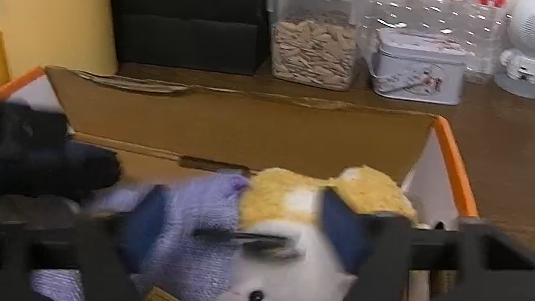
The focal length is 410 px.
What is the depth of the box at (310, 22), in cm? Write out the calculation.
Actual span ≈ 9.9 cm
Endpoints: (270, 14), (356, 32)
Span in the image = √((356 − 270)² + (32 − 14)²) = 88 px
Distance = focal length × actual span ÷ span in the image = 410 × 9.9 ÷ 88 = 46.1 cm
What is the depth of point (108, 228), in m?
0.087
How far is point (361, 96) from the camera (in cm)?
45.6
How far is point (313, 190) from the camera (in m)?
0.208
